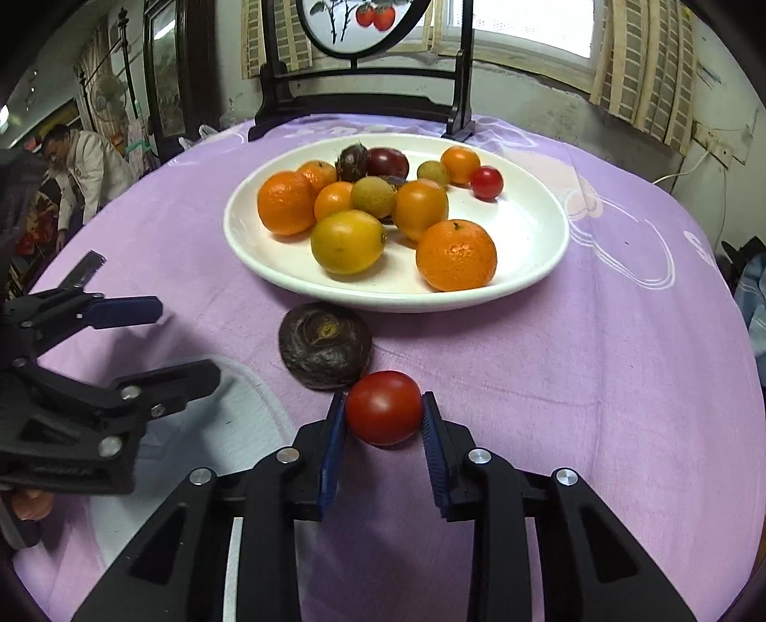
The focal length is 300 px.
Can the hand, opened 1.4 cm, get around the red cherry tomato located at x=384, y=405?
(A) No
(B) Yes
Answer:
A
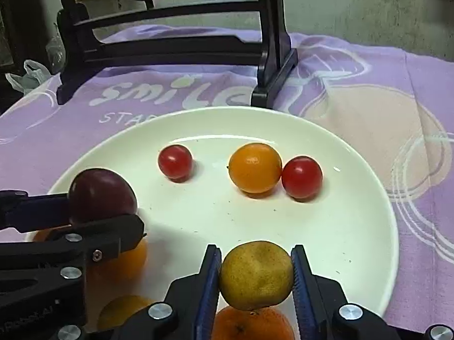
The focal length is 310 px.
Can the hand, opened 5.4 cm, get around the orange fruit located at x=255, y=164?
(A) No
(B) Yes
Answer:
B
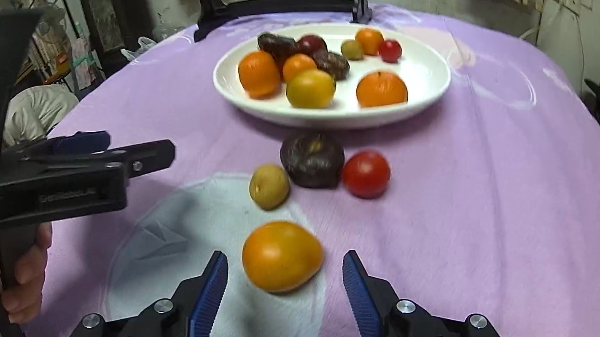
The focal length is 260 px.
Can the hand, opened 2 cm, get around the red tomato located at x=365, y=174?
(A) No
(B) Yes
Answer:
A
